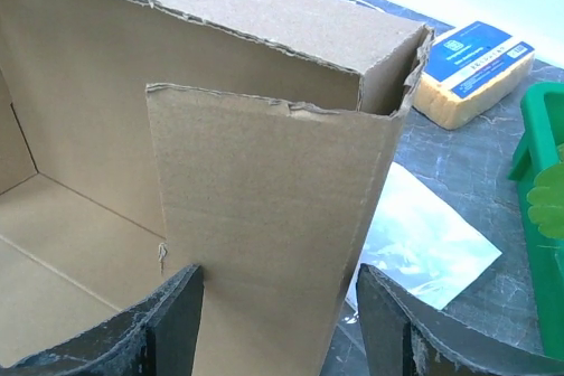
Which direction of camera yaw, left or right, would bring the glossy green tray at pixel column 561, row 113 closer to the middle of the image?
Right

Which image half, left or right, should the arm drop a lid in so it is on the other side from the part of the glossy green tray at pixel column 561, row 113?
Left

